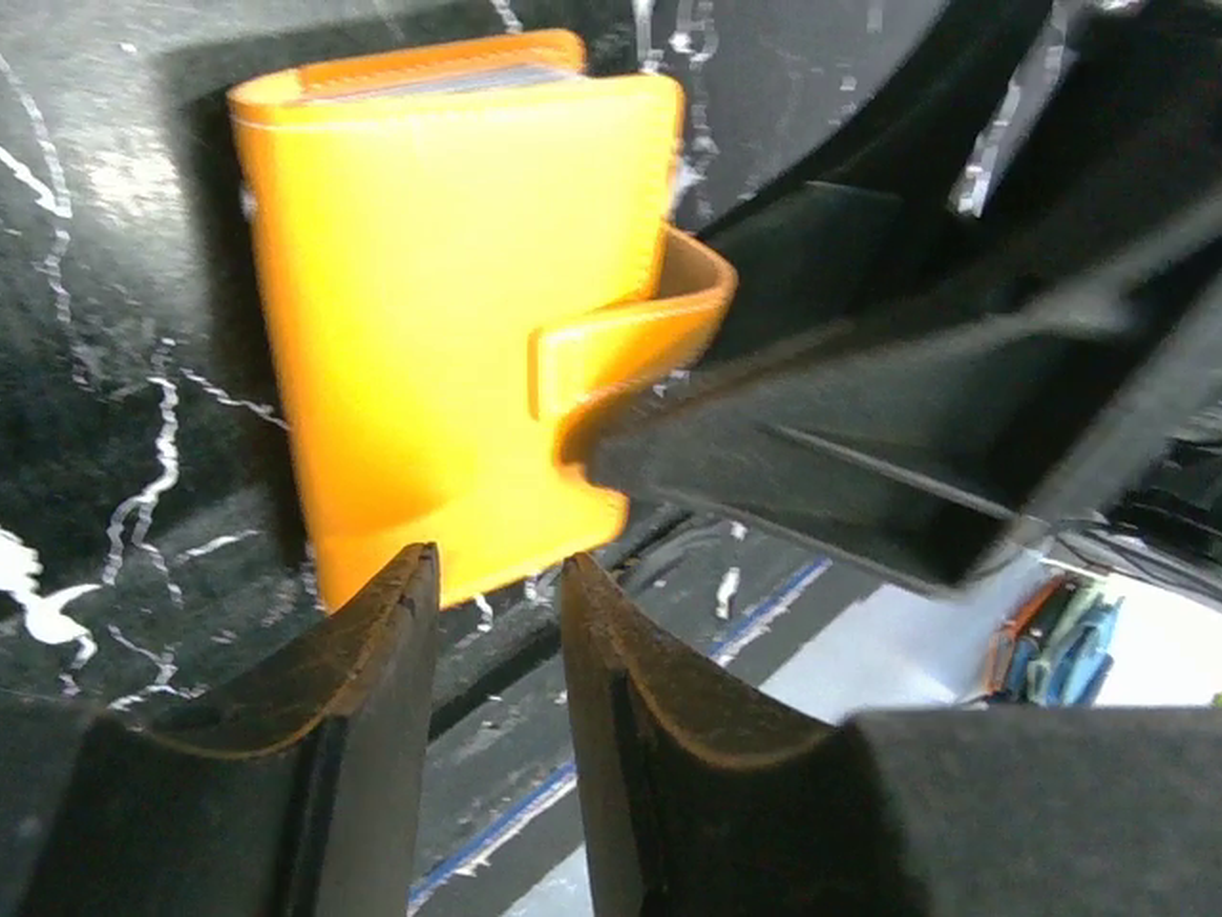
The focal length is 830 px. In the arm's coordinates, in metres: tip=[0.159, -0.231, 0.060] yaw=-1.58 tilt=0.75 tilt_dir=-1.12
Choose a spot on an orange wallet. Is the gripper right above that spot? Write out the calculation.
Orange wallet: at (485, 287)
Spot straight below the gripper: (423, 508)
Error right in the image ≈ 0.011 m
Error up in the image ≈ 0.045 m
Image right, in the arm's axes = (cos(yaw), sin(yaw)) = (cos(-1.58), sin(-1.58)) = (-0.009, -1.000)
Image up, in the arm's axes = (-sin(yaw), cos(yaw)) = (1.000, -0.009)
Move = error right * image right + error up * image up = 0.011 * (-0.009, -1.000) + 0.045 * (1.000, -0.009) = (0.045, -0.011) m
Goal = tip + move = (0.159, -0.231) + (0.045, -0.011) = (0.204, -0.242) m
Length of the move = sqrt(0.045^2 + (-0.011)^2) = 0.046 m
Lined up (within 0.02 m)? 0.046 >= 0.02, so no
